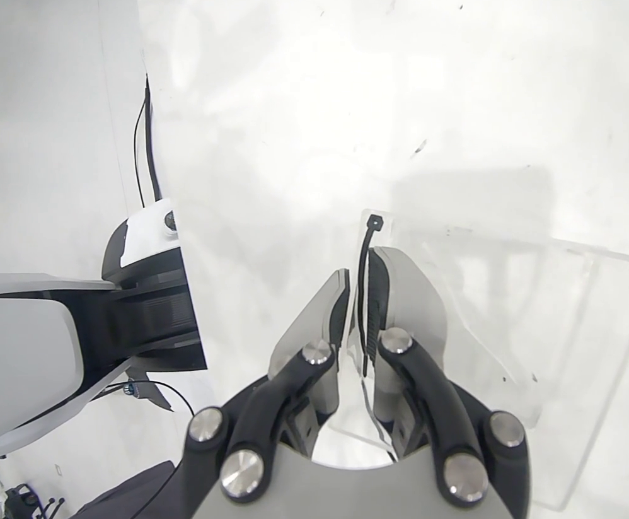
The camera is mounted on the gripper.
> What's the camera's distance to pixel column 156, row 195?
1.377 metres
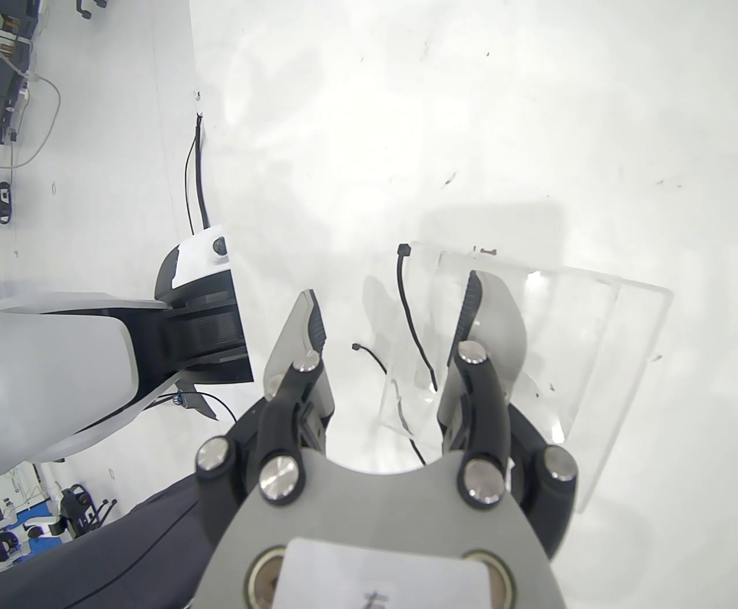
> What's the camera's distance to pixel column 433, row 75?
0.147 metres
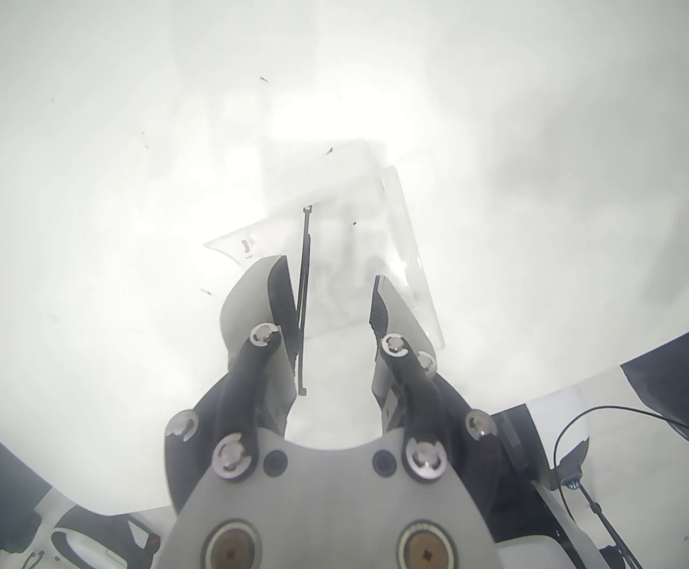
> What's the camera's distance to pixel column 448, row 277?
0.160 metres
